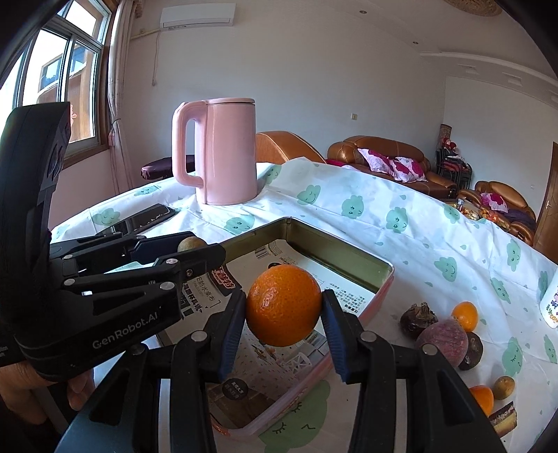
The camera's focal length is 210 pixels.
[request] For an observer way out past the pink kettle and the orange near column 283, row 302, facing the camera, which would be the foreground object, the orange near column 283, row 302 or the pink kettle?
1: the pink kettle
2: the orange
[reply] 1: the pink kettle
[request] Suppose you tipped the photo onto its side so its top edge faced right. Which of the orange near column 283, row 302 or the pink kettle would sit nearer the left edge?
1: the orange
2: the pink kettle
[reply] 1: the orange
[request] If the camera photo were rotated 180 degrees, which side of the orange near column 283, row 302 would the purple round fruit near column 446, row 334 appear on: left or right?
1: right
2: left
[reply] 2: left
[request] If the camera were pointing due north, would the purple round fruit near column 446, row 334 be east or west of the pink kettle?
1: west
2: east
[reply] 2: east
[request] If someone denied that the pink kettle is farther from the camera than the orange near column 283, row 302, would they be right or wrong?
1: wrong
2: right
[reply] 1: wrong
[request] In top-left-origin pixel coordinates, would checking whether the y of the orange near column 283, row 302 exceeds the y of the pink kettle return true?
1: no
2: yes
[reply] 2: yes
